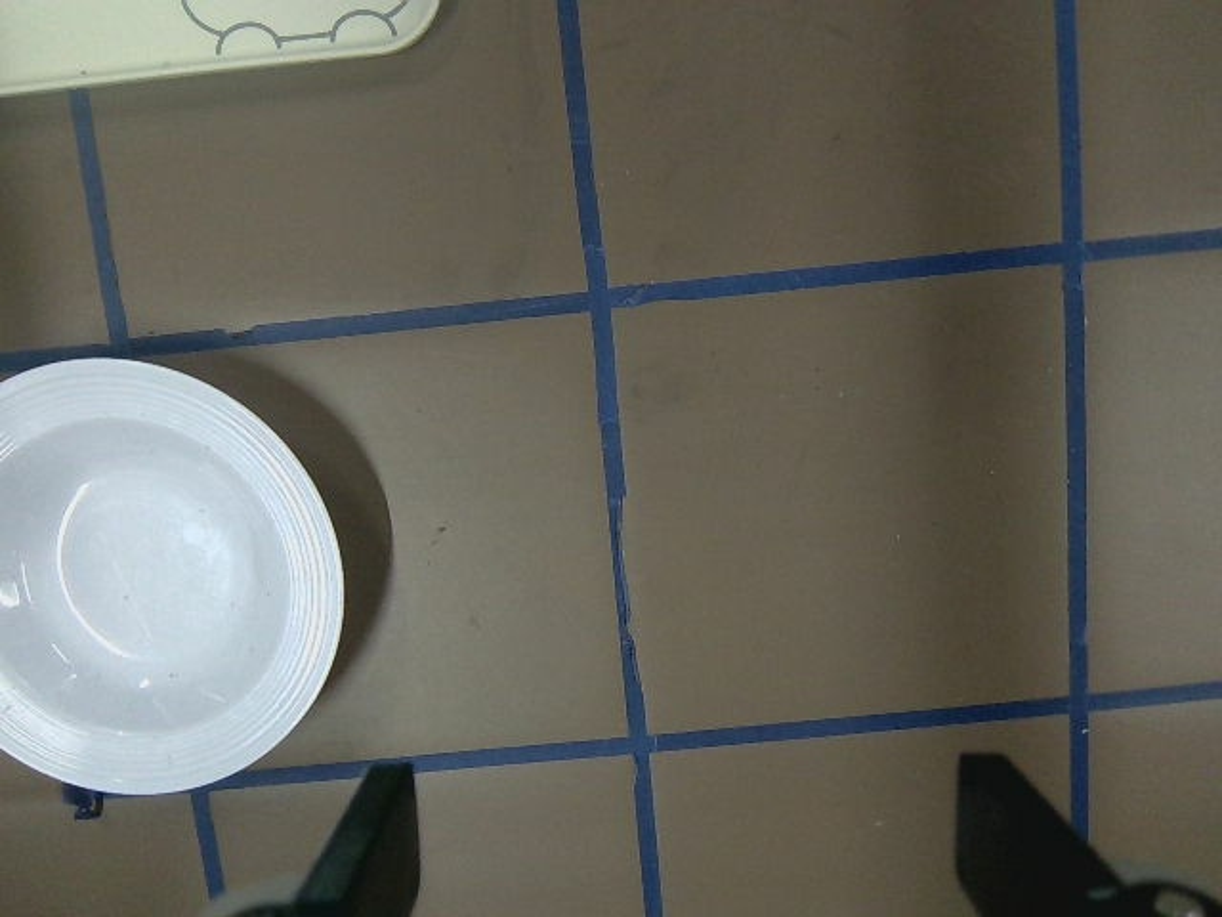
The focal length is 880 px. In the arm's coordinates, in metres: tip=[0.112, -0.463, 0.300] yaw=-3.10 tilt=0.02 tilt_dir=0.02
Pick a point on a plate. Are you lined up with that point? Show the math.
Plate: at (172, 574)
Where the gripper would land: (649, 515)
Offset right in the image ≈ -0.251 m
Offset up in the image ≈ -0.026 m
Image right, in the arm's axes = (cos(yaw), sin(yaw)) = (cos(-3.10), sin(-3.10)) = (-0.999, -0.042)
Image up, in the arm's axes = (-sin(yaw), cos(yaw)) = (0.042, -0.999)
Move = offset right · image right + offset up · image up = -0.251 · (-0.999, -0.042) + (-0.026) · (0.042, -0.999) = (0.250, 0.037) m
Target = tip + move = (0.112, -0.463) + (0.250, 0.037) = (0.362, -0.426) m
Distance to move = √(0.250² + 0.037²) = 0.253 m
Lined up (within 0.02 m)? 0.253 ≥ 0.02, so no
